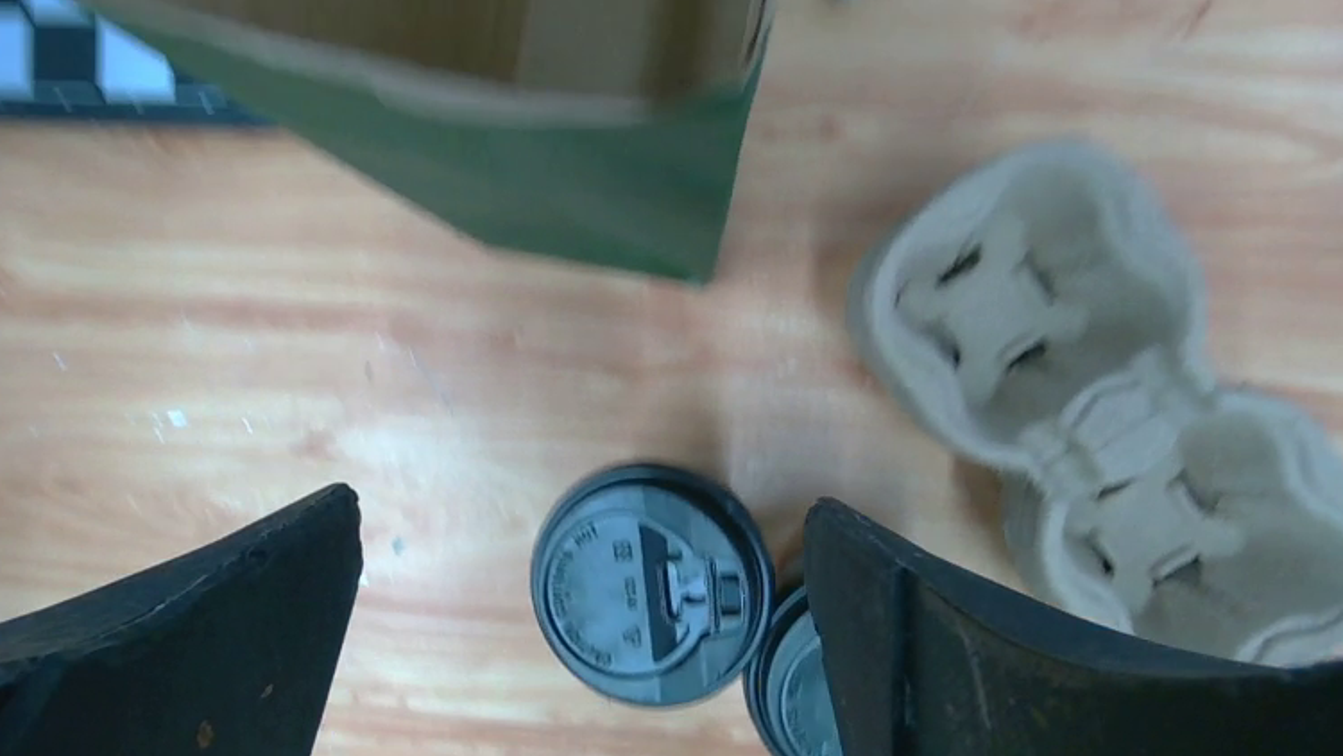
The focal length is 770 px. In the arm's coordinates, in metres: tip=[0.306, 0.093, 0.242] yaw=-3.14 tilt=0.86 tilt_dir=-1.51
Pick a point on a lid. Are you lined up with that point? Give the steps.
Lid: at (652, 559)
Spot straight below the gripper: (637, 439)
Error right in the image ≈ 0.010 m
Error up in the image ≈ -0.036 m
Image right, in the arm's axes = (cos(yaw), sin(yaw)) = (cos(-3.14), sin(-3.14)) = (-1.000, -0.002)
Image up, in the arm's axes = (-sin(yaw), cos(yaw)) = (0.002, -1.000)
Move = error right × image right + error up × image up = 0.010 × (-1.000, -0.002) + (-0.036) × (0.002, -1.000) = (-0.010, 0.036) m
Goal = tip + move = (0.306, 0.093) + (-0.010, 0.036) = (0.296, 0.129) m
Length of the move = √((-0.010)² + 0.036²) = 0.037 m
Lined up (within 0.02 m)? 0.037 ≥ 0.02, so no
